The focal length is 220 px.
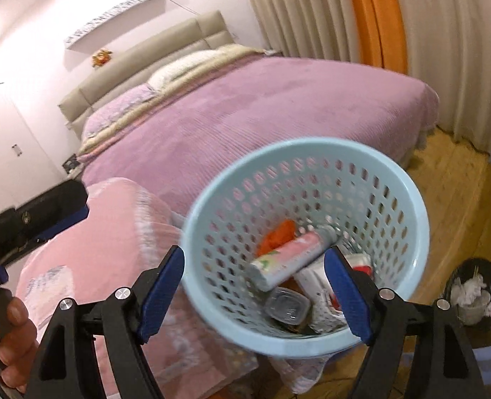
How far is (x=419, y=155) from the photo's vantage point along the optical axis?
958 mm

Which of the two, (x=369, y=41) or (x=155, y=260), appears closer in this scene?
(x=155, y=260)

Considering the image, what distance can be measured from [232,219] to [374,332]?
0.862 feet

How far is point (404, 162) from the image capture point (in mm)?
766

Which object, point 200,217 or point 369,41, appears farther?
point 369,41

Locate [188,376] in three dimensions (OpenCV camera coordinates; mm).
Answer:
(-67, 197, 177)

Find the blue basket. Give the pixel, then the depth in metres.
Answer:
(412, 191), 0.174 metres

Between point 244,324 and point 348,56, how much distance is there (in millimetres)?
1912

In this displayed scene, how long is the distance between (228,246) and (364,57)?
5.814ft

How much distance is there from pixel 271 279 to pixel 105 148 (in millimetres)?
1533

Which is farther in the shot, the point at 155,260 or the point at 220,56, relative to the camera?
the point at 220,56

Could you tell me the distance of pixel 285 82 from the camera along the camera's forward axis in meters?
0.929

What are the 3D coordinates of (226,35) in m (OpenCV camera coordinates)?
(-0.227, -1.708, 1.813)

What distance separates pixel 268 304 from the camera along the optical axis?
0.288 meters

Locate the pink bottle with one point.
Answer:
(293, 255)

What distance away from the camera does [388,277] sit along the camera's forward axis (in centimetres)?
20.4

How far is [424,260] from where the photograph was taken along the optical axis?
12.9 cm

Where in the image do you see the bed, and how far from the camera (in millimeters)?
(256, 114), 780 millimeters

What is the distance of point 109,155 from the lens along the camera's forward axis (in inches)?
46.61

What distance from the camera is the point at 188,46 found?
1.720m
